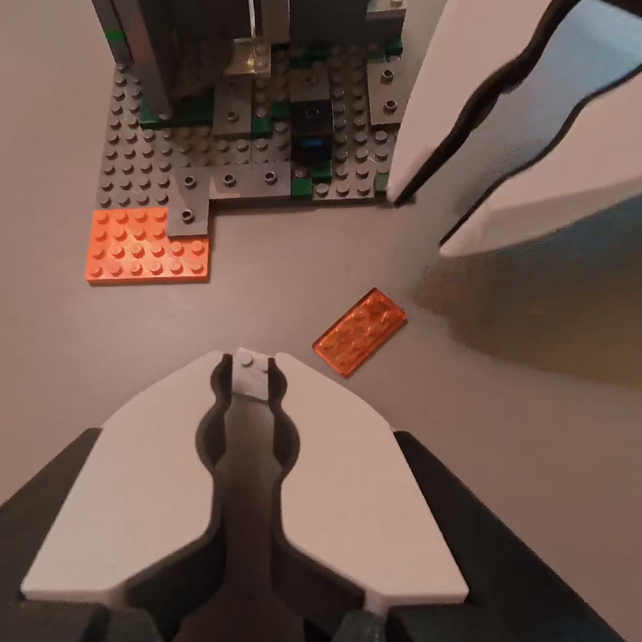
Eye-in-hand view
sensor-to-spot at column 525, row 222 distance: 5 in.
the spot at column 30, row 264 → the spot at column 525, row 222 length: 7 in.
the spot at column 395, row 551 ↔ the spot at column 509, row 376 distance: 4 in.
depth reading for the spot at column 509, row 376: 6 in.
